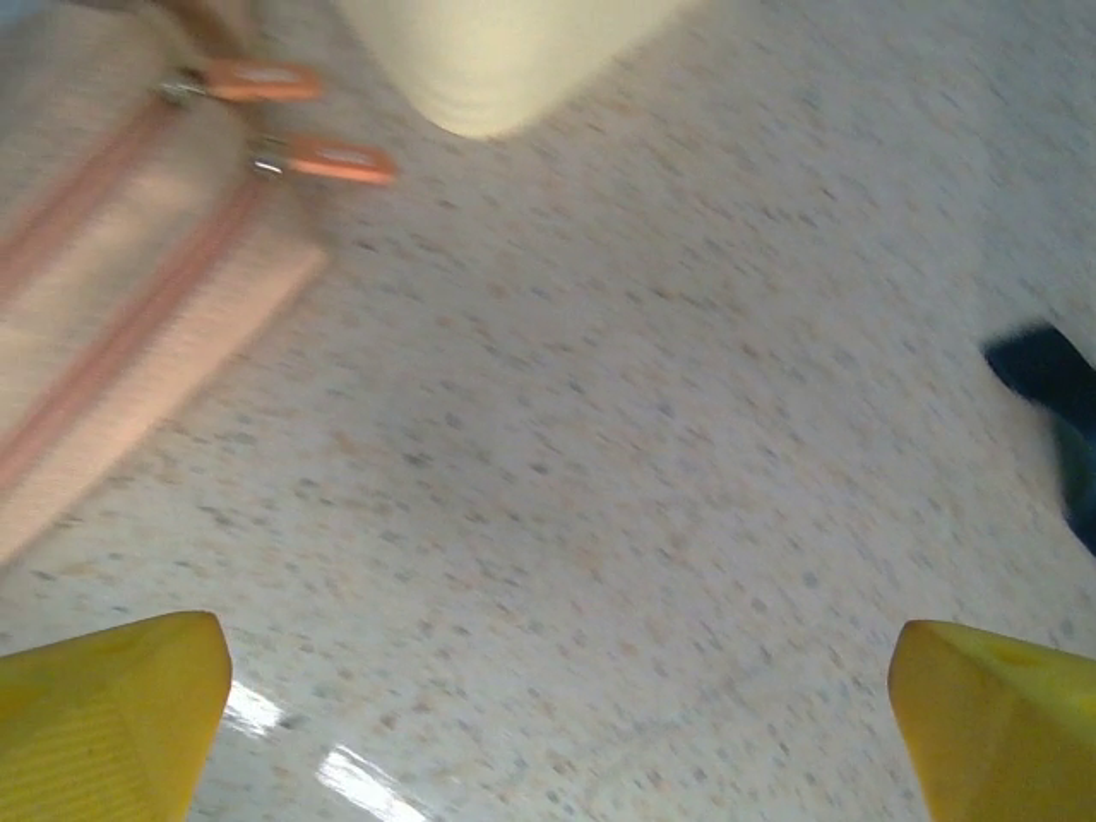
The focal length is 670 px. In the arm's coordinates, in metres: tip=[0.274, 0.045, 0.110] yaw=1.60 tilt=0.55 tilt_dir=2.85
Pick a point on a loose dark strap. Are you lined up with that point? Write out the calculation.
Loose dark strap: at (1054, 394)
Going straight down, the gripper lands at: (492, 546)
Offset right in the image ~ 0.184 m
Offset up in the image ~ 0.046 m
Image right, in the arm's axes = (cos(yaw), sin(yaw)) = (cos(1.60), sin(1.60)) = (-0.029, 1.000)
Image up, in the arm's axes = (-sin(yaw), cos(yaw)) = (-1.000, -0.029)
Move = offset right * image right + offset up * image up = 0.184 * (-0.029, 1.000) + 0.046 * (-1.000, -0.029) = (-0.051, 0.183) m
Target = tip + move = (0.274, 0.045) + (-0.051, 0.183) = (0.223, 0.228) m
Length of the move = sqrt((-0.051)**2 + 0.183**2) = 0.190 m
Lined up (within 0.02 m)? 0.190 >= 0.02, so no
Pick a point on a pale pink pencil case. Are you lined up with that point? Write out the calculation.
Pale pink pencil case: at (120, 327)
Going straight down, the gripper lands at: (492, 546)
Offset right in the image ~ -0.086 m
Offset up in the image ~ 0.055 m
Image right, in the arm's axes = (cos(yaw), sin(yaw)) = (cos(1.60), sin(1.60)) = (-0.029, 1.000)
Image up, in the arm's axes = (-sin(yaw), cos(yaw)) = (-1.000, -0.029)
Move = offset right * image right + offset up * image up = -0.086 * (-0.029, 1.000) + 0.055 * (-1.000, -0.029) = (-0.053, -0.088) m
Target = tip + move = (0.274, 0.045) + (-0.053, -0.088) = (0.221, -0.043) m
Length of the move = sqrt((-0.053)**2 + (-0.088)**2) = 0.103 m
Lined up (within 0.02 m)? 0.103 >= 0.02, so no
